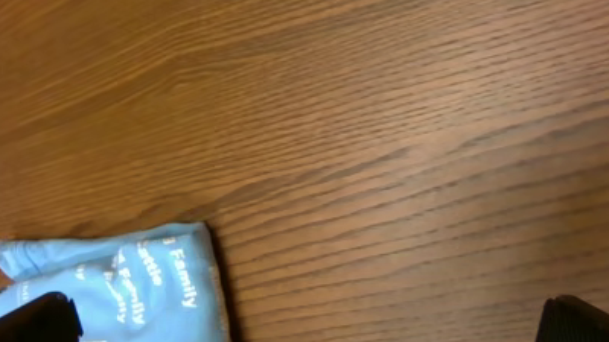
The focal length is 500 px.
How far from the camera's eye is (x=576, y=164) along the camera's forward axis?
0.260 meters

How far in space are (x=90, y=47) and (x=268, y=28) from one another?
161mm

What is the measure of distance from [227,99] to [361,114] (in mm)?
98

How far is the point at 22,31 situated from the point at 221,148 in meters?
0.227

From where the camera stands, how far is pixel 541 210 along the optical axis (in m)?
0.269

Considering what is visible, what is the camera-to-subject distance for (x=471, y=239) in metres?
0.285

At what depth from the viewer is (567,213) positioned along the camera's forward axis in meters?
0.264

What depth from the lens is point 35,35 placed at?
1.358ft

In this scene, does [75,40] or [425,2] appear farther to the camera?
[75,40]

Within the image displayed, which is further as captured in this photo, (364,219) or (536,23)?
(364,219)

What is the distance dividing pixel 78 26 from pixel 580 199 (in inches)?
14.96

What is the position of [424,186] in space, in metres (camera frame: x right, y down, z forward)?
(0.071, 0.009, 0.293)

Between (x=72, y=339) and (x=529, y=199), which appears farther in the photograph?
(x=529, y=199)

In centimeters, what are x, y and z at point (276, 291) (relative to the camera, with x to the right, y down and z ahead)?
(-1.9, 8.0, 33.8)

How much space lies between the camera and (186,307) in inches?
13.03

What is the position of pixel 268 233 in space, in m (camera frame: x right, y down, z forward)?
(-0.024, 0.042, 0.337)

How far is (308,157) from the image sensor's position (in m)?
0.321

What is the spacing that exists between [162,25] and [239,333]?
0.230 m

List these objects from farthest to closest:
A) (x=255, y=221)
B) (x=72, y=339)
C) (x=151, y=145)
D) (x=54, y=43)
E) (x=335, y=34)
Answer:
(x=54, y=43) → (x=151, y=145) → (x=255, y=221) → (x=335, y=34) → (x=72, y=339)

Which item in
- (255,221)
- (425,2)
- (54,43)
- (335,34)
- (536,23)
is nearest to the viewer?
(536,23)

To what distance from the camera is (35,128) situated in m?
0.420

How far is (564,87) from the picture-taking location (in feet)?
0.851

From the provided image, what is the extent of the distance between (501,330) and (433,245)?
0.059 meters
